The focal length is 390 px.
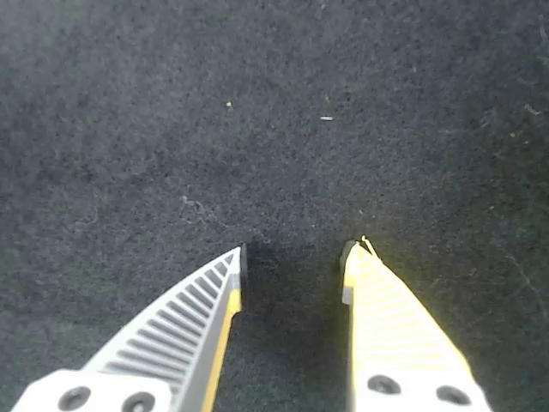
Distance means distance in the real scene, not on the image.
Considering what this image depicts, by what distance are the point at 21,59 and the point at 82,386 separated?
0.084m

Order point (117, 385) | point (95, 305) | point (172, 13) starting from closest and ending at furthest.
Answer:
point (117, 385) → point (172, 13) → point (95, 305)

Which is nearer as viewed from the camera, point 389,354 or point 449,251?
point 389,354

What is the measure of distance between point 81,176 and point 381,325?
0.089m

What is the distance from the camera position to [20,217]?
0.378ft

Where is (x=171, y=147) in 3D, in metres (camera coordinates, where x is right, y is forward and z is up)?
(-0.026, 0.109, 0.015)

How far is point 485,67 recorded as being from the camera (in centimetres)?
10.1

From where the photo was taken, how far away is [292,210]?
0.113 m

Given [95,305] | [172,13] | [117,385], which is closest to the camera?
[117,385]

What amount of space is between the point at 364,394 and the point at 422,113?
0.072 m

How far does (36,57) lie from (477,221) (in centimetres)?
12.9

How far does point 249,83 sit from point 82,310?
86 mm

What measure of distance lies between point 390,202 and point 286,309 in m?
0.045

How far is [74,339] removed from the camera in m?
0.124

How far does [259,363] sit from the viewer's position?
12.7 cm

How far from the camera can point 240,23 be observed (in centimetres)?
9.9

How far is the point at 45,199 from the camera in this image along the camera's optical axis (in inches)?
4.47

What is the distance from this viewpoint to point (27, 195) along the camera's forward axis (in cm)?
11.3

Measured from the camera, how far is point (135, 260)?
118 millimetres

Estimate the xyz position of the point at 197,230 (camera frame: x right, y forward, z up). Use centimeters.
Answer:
(-2.0, 11.5, -0.9)

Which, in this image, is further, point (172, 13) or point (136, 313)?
point (136, 313)

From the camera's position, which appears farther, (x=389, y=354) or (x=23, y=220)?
(x=23, y=220)

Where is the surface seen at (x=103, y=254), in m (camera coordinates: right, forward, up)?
(-0.049, 0.118, -0.016)
